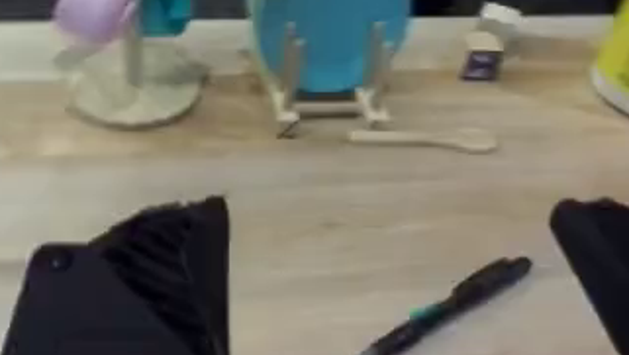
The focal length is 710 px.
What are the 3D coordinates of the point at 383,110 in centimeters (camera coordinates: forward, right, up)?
(54.4, 5.0, 5.0)

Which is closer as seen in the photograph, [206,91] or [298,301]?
[298,301]

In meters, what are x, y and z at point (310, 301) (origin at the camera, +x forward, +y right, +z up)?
(0.419, -0.003, -0.072)

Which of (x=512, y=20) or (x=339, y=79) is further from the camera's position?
(x=512, y=20)

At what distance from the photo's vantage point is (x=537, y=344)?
1.382ft

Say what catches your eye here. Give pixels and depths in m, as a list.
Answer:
- pen [443,314]: 0.418 m

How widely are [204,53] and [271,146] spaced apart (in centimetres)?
12.8

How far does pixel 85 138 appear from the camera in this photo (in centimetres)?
49.6

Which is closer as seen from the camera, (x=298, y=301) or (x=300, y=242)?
(x=298, y=301)

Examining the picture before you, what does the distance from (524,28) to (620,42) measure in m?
0.118

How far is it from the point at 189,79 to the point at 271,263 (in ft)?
0.619

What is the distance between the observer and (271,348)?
0.391 m

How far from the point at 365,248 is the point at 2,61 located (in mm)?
329

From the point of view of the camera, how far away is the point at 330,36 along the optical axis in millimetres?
533

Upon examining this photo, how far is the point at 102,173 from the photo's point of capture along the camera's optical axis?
471 mm

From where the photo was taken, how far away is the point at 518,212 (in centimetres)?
50.1

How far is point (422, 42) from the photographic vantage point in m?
0.656

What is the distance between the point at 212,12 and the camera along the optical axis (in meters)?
2.434
